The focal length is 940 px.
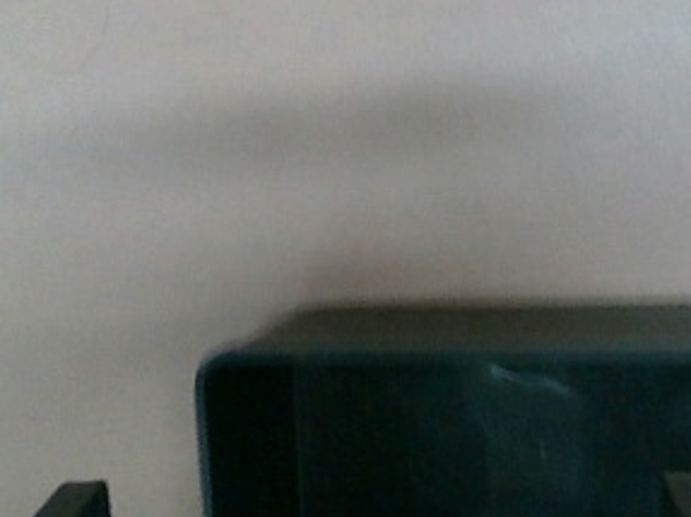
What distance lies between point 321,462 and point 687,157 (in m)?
0.223

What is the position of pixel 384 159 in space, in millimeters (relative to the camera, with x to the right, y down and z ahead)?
(18, -46, 434)

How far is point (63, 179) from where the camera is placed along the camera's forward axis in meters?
0.469

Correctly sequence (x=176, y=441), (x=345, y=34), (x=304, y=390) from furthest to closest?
(x=176, y=441) > (x=304, y=390) > (x=345, y=34)

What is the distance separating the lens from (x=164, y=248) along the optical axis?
0.466 meters

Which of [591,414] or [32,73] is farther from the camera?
[32,73]

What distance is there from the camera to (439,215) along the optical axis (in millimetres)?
434

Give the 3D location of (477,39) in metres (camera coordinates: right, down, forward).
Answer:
(0.060, -0.100, 0.413)

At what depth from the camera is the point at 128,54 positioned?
45.0cm

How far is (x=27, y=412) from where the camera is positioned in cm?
49.9

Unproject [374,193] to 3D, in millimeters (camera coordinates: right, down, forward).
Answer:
(14, -31, 438)

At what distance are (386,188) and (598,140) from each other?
100mm

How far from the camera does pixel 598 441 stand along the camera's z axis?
0.429m

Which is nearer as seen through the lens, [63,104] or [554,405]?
[554,405]

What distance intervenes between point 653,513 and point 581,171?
0.162 metres

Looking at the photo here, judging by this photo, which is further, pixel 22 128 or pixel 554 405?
pixel 22 128

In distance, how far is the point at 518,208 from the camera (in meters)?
0.425

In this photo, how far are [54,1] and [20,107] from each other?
0.179ft

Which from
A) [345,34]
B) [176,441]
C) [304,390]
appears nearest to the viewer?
[345,34]

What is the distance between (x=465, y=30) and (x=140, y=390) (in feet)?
0.782

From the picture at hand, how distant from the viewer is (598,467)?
0.432m

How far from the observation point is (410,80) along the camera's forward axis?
0.424 meters

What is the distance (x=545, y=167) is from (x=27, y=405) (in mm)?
285
